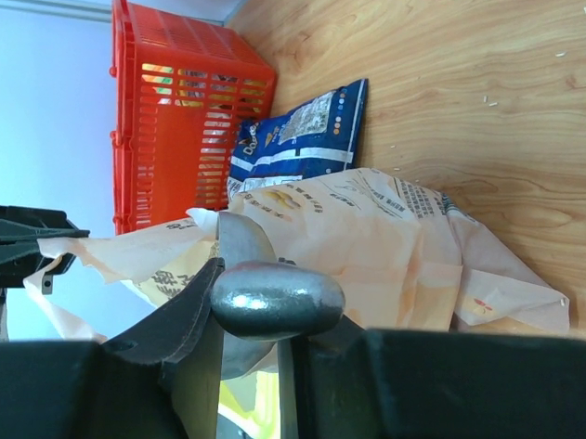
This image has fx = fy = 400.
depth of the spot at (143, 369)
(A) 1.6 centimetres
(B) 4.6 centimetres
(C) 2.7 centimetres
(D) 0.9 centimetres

(B)

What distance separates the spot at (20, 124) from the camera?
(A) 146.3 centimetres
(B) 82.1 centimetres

(B)

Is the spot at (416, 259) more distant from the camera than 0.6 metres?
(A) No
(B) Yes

(A)

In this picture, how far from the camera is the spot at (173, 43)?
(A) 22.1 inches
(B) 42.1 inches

(A)

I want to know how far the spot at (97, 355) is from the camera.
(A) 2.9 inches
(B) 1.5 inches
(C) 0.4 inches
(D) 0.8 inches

(B)

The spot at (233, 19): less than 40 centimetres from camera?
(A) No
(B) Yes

(A)

